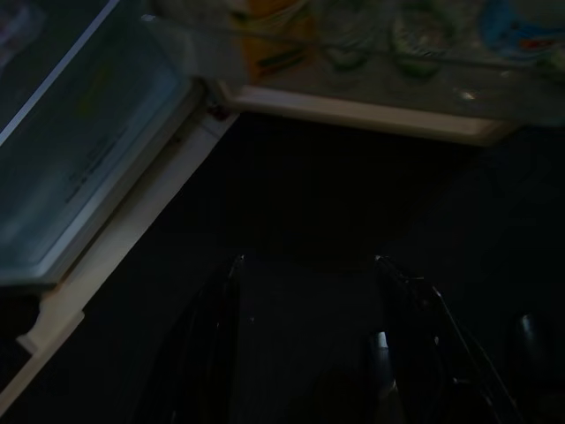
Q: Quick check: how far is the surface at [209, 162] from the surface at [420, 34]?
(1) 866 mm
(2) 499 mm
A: 2
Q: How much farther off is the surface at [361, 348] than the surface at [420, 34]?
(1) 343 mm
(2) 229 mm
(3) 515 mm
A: 1
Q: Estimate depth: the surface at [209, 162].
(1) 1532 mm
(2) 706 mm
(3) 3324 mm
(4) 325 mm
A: 2
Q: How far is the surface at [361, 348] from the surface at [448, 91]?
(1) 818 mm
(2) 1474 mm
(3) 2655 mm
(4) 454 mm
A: 4
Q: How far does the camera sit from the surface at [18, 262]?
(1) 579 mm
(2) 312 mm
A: 1
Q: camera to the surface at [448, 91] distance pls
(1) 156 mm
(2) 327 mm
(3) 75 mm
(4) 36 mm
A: 2
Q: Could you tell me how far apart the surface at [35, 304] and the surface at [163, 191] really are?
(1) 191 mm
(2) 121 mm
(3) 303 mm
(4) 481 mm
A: 3
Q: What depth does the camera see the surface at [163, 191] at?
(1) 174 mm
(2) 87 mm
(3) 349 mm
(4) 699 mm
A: 4
